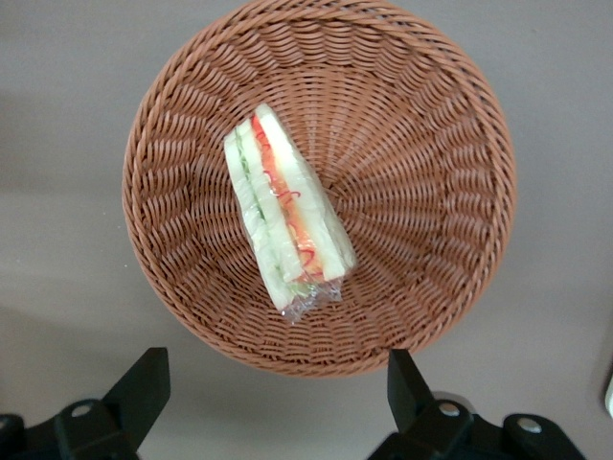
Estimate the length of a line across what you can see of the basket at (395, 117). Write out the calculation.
True span ≈ 28.7 cm
Opposite edges: (123, 188), (514, 188)
Span in pixels = 514 − 123 = 391 px
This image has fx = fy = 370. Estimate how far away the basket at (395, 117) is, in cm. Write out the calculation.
Depth = focal length × true span ÷ span in pixels = 370 × 28.7 ÷ 391 = 27.2 cm
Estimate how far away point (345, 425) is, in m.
0.406
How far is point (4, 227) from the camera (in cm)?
34.5
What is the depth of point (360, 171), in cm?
30.4
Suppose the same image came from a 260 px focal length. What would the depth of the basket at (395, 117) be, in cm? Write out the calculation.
Depth = focal length × true span ÷ span in pixels = 260 × 28.7 ÷ 391 = 19.1 cm
